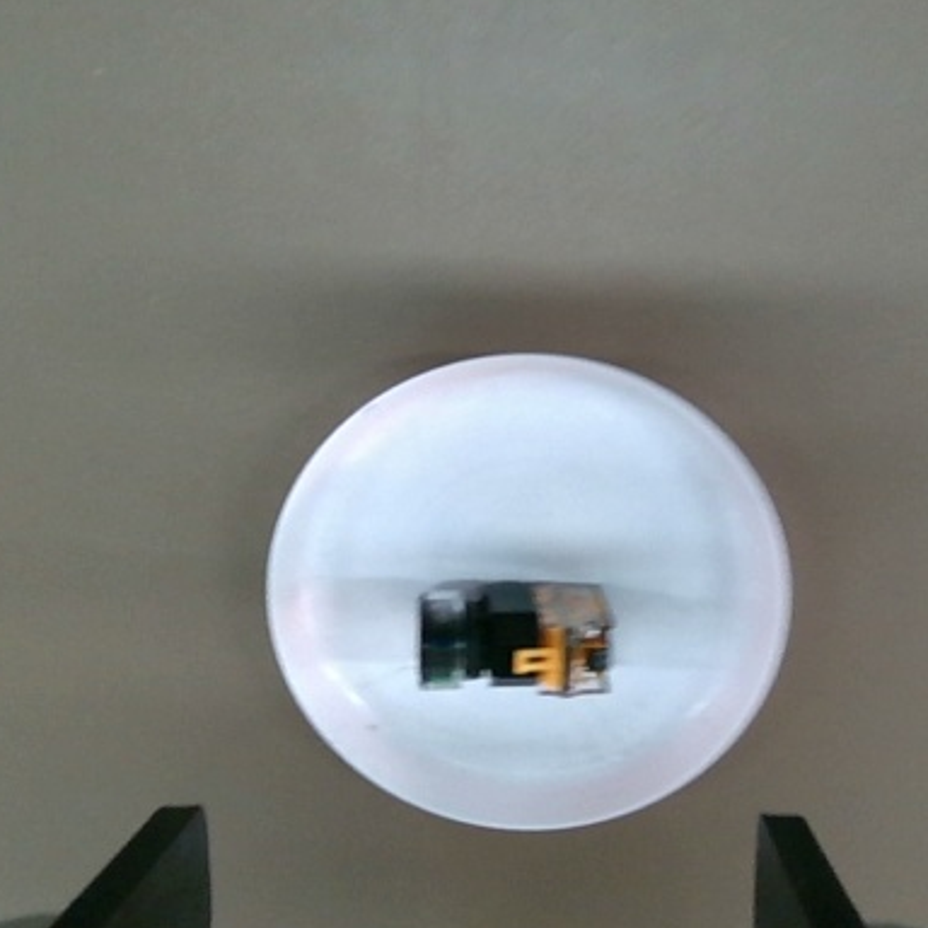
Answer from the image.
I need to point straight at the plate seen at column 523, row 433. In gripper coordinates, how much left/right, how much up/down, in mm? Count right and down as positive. (2, -62)
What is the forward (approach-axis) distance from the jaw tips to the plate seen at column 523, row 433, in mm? 175
